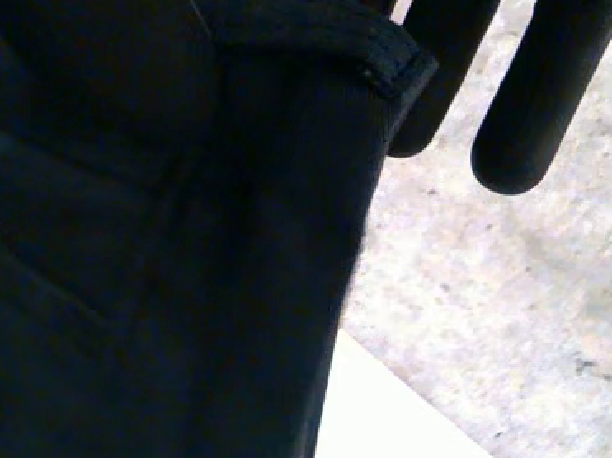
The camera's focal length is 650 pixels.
Which is more close to camera, the point at (329, 397) or the point at (573, 364)?
the point at (329, 397)
Taking depth into account, what's the distance between the point at (561, 315) and the point at (492, 439) (centimeters)?
approx. 11.6cm
Check whether the distance from the camera to the point at (541, 419) is below 110cm.
yes
Does the camera see the point at (492, 439) from a shorter distance than the point at (390, 432)?
no
I'd like the distance from the camera to the point at (561, 315). [centimeters]
approx. 51.3cm
